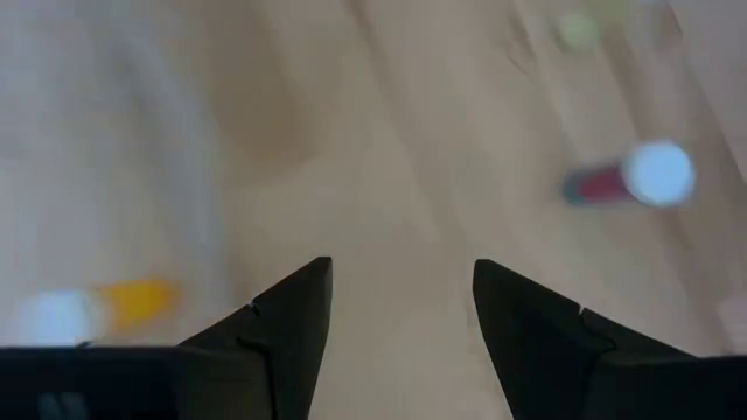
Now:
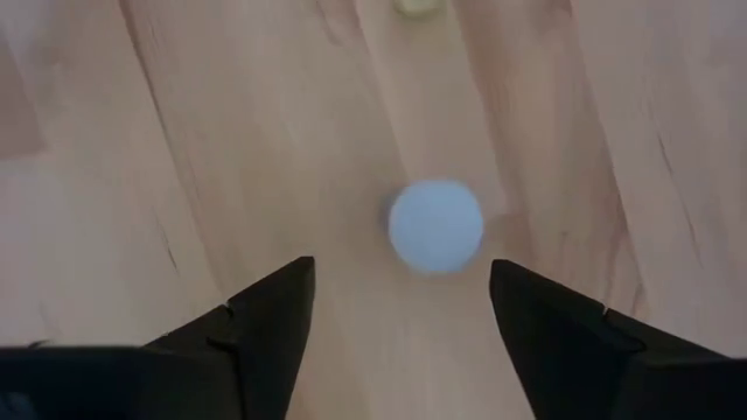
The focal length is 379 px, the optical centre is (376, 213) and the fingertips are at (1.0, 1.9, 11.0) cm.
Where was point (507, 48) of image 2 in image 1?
[640, 66]
